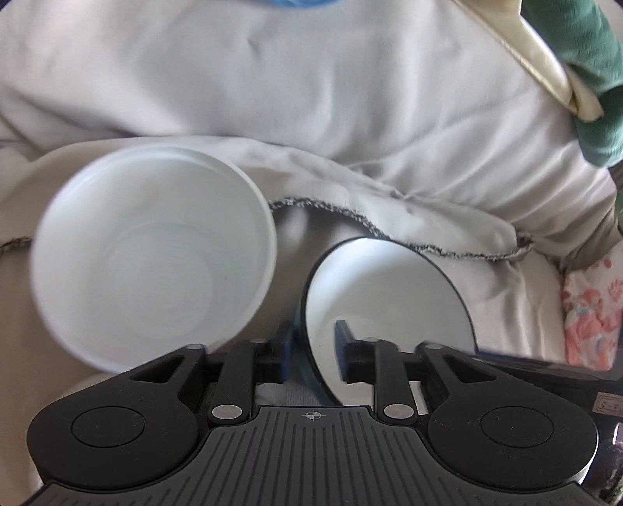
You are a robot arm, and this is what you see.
Question: How far from the camera would you say pixel 374,48 is, in mm?
Answer: 217 millimetres.

Question: How much is the distance from pixel 511,123 to pixel 461,387, in mm?
Answer: 380 millimetres.

Question: What's the distance to pixel 251,188 from the camera position, in mm?
Answer: 170 millimetres.

Question: Which one is closer up, pixel 458,94 or pixel 461,387?
Answer: Pixel 461,387.

